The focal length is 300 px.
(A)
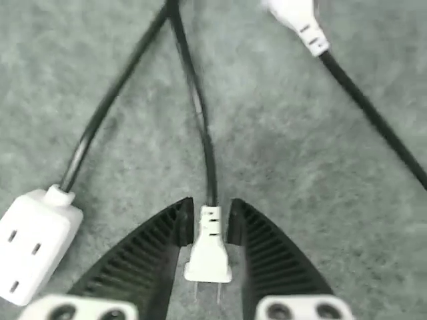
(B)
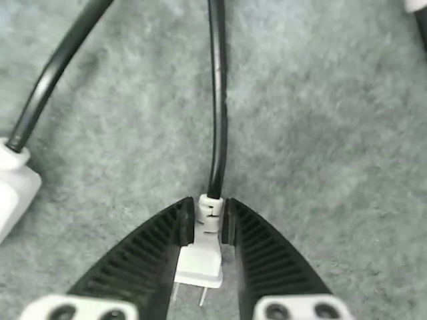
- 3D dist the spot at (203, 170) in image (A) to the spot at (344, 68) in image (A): 10.0 cm
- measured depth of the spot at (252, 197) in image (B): 14.0 cm
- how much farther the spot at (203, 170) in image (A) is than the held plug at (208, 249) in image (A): 4.3 cm
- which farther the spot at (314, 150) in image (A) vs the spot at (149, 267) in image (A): The spot at (314, 150) in image (A)
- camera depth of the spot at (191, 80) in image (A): 16.2 cm
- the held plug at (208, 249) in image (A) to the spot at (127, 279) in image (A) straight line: 5.1 cm
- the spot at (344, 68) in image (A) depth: 17.4 cm
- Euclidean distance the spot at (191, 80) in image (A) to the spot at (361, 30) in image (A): 10.2 cm
